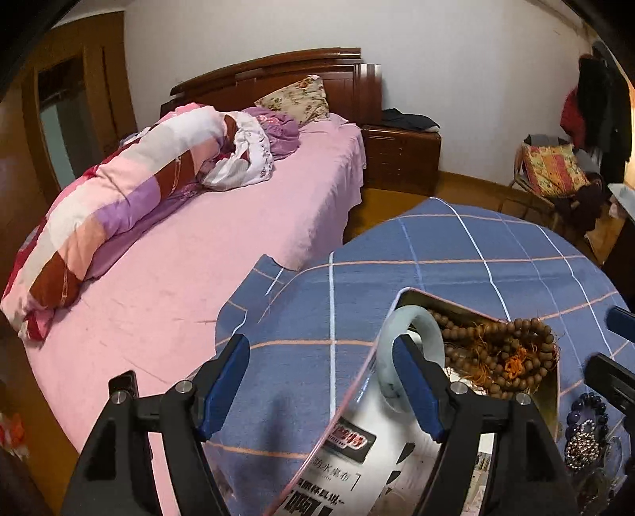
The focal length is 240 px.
does the camera sit more than 200 centimetres from the point at (335, 201)
True or false?
False.

From where the camera stands, is the point at (370, 408) or the point at (368, 139) closer?
The point at (370, 408), it seems.

I need to know which of the point at (374, 253) and the point at (356, 347) is farther from the camera.
I'd go with the point at (374, 253).

